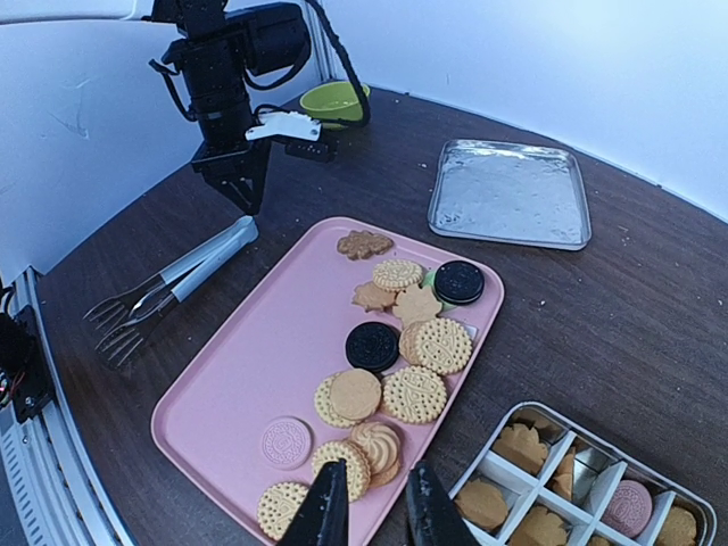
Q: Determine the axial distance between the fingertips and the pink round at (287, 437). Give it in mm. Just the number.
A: 142
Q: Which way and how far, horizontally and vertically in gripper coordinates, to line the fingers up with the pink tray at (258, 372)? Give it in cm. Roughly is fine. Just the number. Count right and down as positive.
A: -10, 13
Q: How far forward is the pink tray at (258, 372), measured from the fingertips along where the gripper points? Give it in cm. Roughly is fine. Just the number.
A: 20
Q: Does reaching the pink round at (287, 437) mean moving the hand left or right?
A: left
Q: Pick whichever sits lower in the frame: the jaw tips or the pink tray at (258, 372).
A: the jaw tips
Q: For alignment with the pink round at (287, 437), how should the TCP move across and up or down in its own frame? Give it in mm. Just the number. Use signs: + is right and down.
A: -68, 147
